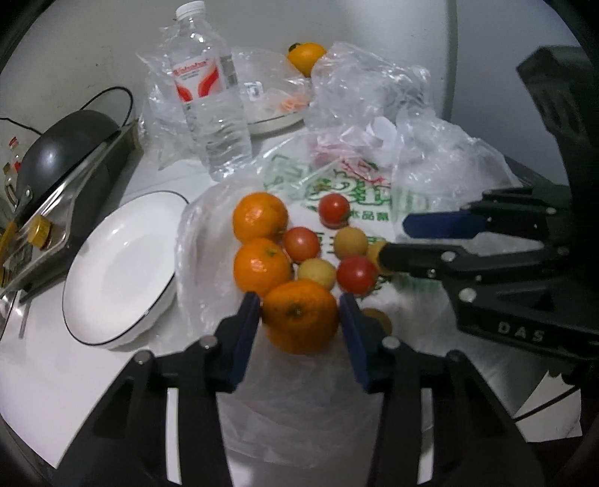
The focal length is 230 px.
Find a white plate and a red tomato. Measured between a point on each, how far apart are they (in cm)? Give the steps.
White plate: at (119, 286), depth ≈ 17.0 cm
Red tomato: at (333, 206), depth ≈ 18.0 cm
Difference across the image ≈ 21.3 cm
Depth difference = 18.0 − 17.0 = 1.0 cm
Distance = √(difference across the image² + depth difference²) = √(21.3² + 1.0²) = 21.3 cm
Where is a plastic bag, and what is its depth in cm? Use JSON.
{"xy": [358, 87], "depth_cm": 19.7}
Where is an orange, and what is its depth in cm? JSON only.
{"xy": [300, 317], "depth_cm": 10.8}
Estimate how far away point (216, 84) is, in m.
0.178
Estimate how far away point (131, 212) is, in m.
0.216
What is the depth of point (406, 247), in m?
0.119
